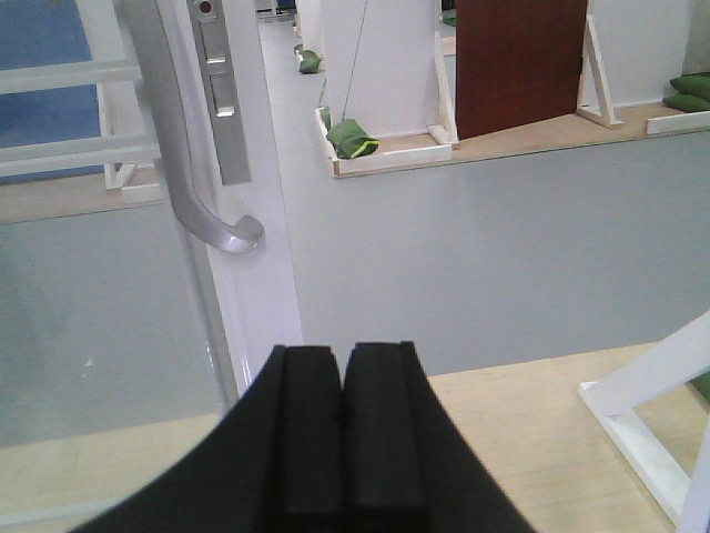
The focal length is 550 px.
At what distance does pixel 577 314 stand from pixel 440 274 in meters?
0.442

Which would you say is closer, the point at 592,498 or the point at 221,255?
the point at 221,255

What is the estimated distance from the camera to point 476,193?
8.052ft

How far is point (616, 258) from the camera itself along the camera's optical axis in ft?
6.203

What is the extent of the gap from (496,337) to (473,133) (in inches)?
70.54

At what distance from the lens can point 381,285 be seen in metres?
1.836

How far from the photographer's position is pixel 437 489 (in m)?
0.074

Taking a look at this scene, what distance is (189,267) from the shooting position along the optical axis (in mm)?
530

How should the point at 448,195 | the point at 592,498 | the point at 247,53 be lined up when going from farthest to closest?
the point at 448,195 → the point at 592,498 → the point at 247,53

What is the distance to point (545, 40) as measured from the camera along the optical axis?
115.55 inches

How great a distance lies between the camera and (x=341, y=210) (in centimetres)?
241.0

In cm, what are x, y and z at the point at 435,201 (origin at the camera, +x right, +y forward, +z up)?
(39.9, 241.4, 18.5)

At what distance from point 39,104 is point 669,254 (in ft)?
6.481

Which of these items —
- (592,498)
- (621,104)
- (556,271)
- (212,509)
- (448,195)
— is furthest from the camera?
(621,104)

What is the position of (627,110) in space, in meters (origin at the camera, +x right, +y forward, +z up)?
(1.594, 3.130, 0.752)

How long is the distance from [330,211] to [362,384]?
232.0 centimetres

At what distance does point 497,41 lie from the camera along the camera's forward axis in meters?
2.869

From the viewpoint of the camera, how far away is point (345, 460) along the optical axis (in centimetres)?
8.1

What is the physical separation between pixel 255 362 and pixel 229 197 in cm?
19.2

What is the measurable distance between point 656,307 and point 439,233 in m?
0.777

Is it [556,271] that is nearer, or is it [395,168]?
[556,271]

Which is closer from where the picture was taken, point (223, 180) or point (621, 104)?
point (223, 180)

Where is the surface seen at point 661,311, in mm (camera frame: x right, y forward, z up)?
(923, 1618, -198)
